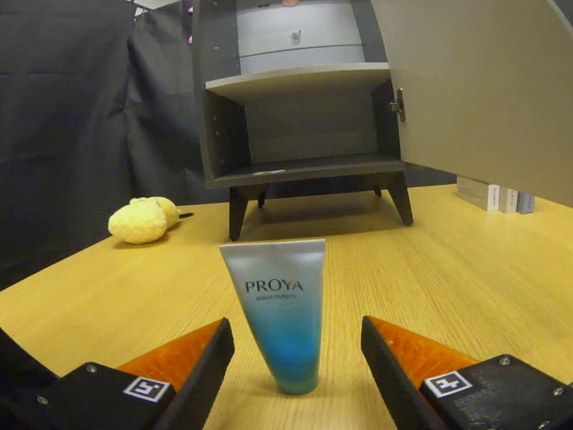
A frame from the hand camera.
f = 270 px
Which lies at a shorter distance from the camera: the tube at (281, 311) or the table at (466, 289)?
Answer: the tube
